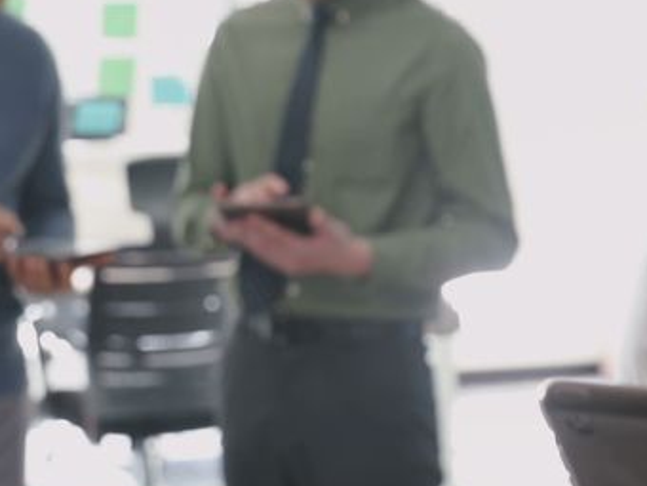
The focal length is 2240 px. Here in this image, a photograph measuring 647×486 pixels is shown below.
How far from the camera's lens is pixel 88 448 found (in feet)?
25.1

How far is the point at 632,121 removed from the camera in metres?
8.75

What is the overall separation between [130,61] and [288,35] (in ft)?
15.8

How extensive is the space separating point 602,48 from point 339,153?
17.4ft

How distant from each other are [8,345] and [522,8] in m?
5.46

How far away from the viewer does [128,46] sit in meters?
8.52

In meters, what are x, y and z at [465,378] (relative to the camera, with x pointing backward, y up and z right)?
(-8.66, -0.52, 0.55)

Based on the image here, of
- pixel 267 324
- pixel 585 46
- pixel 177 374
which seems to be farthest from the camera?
pixel 585 46

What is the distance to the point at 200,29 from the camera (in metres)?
8.65

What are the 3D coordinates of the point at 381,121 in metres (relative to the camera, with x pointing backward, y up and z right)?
(-3.67, 0.20, 0.10)

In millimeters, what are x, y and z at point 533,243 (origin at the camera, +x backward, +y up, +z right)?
(-8606, -1, 810)

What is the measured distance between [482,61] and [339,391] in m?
0.62

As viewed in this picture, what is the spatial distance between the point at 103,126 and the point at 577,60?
1.97 metres

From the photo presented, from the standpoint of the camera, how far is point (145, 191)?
6713 millimetres

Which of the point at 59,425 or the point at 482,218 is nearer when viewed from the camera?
the point at 482,218

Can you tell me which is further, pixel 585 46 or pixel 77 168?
pixel 585 46

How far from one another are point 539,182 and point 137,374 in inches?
124

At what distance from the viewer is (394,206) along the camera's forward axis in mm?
3708

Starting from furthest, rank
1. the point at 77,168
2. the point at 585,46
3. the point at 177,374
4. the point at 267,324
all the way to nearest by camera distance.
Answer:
the point at 585,46, the point at 77,168, the point at 177,374, the point at 267,324

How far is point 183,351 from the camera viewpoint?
5870 millimetres

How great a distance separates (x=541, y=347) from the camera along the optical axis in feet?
28.7

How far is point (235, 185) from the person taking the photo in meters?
3.85

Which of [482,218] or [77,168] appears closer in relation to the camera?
[482,218]
